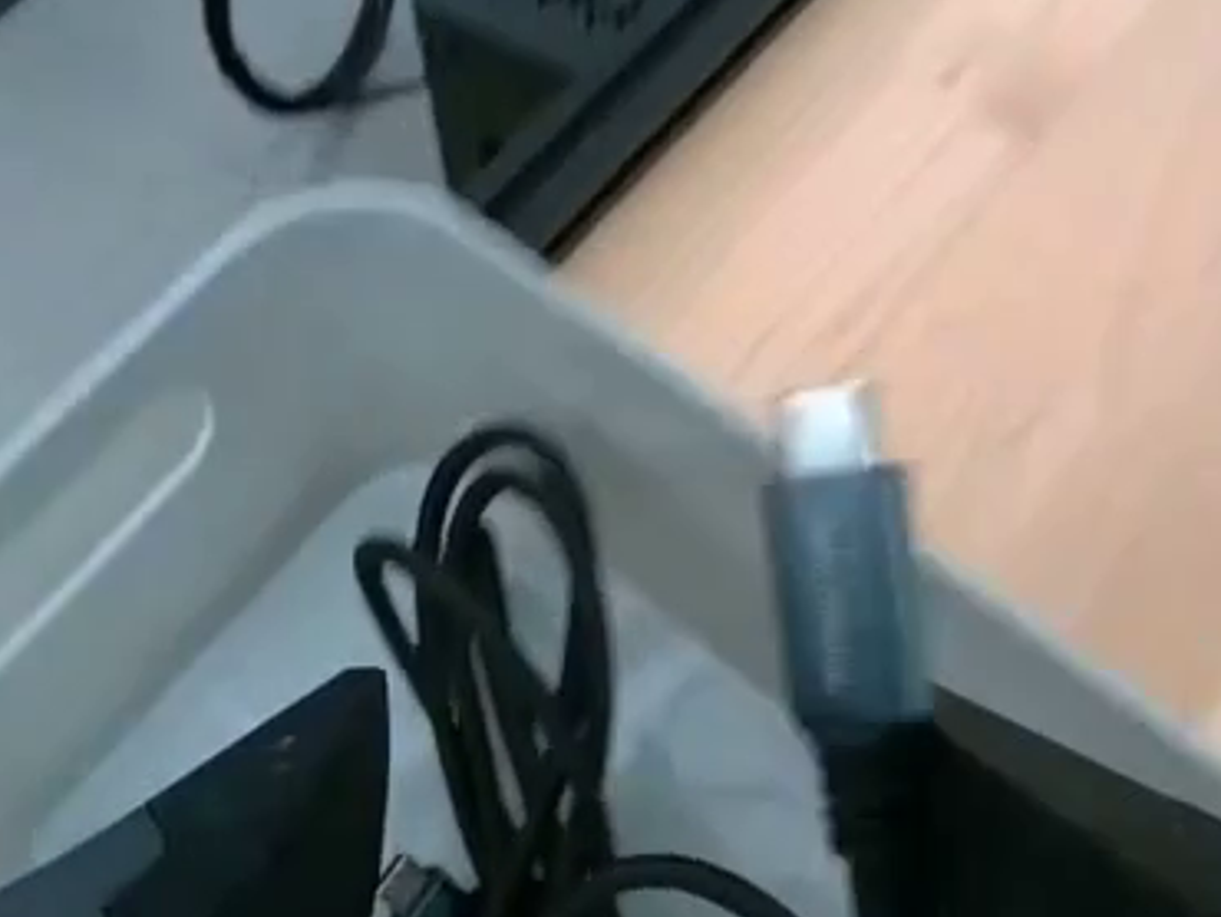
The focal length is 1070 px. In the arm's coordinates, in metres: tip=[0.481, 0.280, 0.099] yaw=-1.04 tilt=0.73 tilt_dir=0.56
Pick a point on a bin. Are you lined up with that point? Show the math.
Bin: pixel (285, 262)
Going straight down, the gripper lands at: (597, 803)
Gap right in the image ≈ -0.044 m
Gap up in the image ≈ 0.066 m
Image right, in the arm's axes = (cos(yaw), sin(yaw)) = (cos(-1.04), sin(-1.04)) = (0.506, -0.862)
Image up, in the arm's axes = (-sin(yaw), cos(yaw)) = (0.862, 0.506)
Move = gap right · image right + gap up · image up = -0.044 · (0.506, -0.862) + 0.066 · (0.862, 0.506) = (0.035, 0.071) m
New position = tip + move = (0.481, 0.280) + (0.035, 0.071) = (0.516, 0.351) m
Distance to move = √(0.035² + 0.071²) = 0.079 m
Lined up (within 0.02 m)? 0.079 ≥ 0.02, so no
